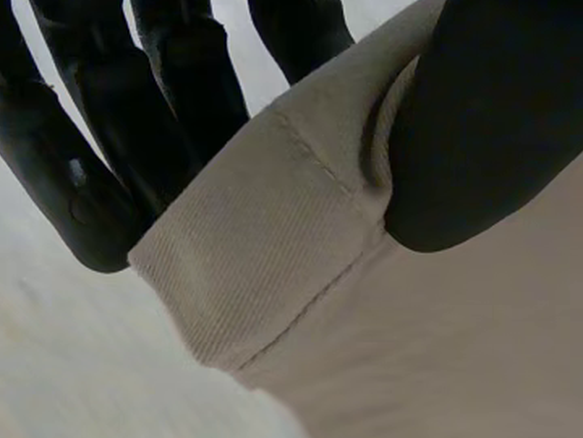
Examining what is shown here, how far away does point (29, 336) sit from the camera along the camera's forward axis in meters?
0.59

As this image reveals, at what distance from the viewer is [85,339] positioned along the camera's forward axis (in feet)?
1.91

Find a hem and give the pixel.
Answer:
[259,257]

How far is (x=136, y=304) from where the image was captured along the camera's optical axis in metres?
0.59

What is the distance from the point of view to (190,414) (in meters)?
0.55

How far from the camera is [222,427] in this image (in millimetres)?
541

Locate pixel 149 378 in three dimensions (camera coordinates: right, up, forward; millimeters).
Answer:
(-129, -145, 562)

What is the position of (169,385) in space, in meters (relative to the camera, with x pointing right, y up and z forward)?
(-0.110, -0.150, 0.559)

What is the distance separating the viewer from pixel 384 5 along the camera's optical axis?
2.446 feet

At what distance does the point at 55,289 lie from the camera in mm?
604

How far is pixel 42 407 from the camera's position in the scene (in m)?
0.56
